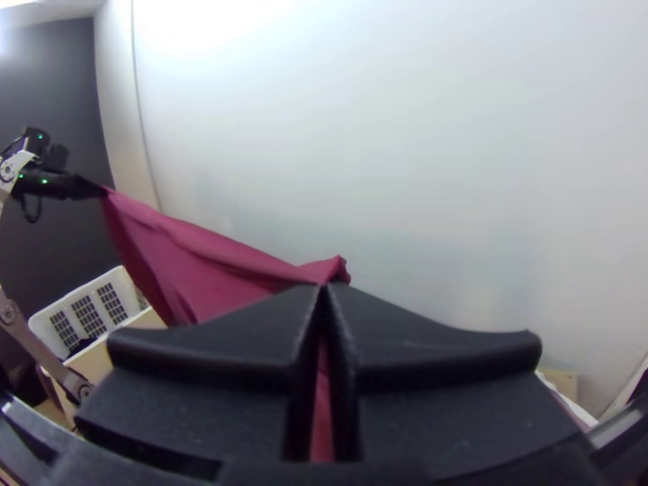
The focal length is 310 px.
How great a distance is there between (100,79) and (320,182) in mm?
1495

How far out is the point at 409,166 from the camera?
62.0 centimetres

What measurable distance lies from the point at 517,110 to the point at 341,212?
47.0 cm

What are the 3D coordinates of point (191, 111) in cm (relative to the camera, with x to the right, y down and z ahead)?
(-44.3, -42.5, 88.8)

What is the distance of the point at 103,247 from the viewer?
1506 mm

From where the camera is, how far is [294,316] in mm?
64

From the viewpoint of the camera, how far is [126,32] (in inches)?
36.49

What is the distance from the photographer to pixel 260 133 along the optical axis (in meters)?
0.78

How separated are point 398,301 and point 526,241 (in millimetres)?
366

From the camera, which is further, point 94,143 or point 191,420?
point 94,143

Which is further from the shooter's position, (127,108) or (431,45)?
(127,108)

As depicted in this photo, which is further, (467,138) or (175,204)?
(175,204)

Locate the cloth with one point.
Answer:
(210, 271)

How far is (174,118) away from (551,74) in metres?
1.12

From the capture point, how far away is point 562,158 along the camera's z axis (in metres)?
0.44

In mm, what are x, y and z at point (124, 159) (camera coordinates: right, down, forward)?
(-1020, -393, 1297)

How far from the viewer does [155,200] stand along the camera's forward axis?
124.7cm

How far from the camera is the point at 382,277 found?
0.78 metres
